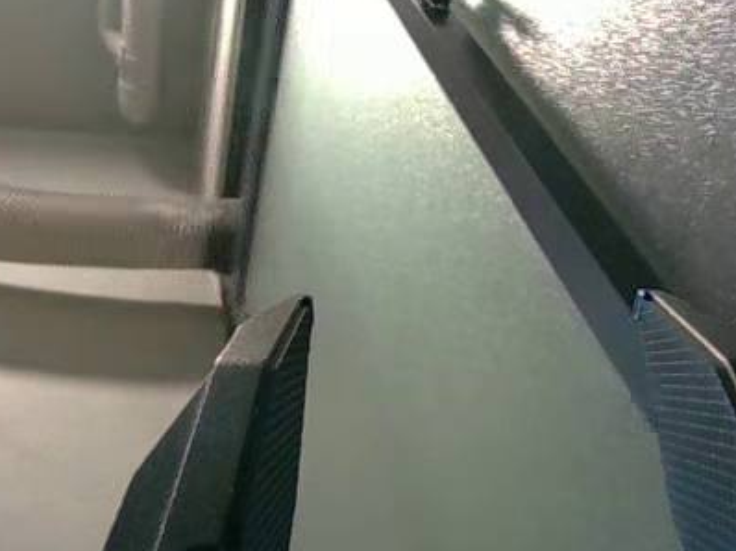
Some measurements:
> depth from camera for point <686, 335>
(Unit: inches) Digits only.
3.7
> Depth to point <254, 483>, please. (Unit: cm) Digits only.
7.7
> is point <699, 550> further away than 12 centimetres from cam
No
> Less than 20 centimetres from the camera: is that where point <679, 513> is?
Yes
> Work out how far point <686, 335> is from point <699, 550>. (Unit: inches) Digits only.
1.0
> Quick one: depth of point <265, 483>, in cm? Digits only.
8.1
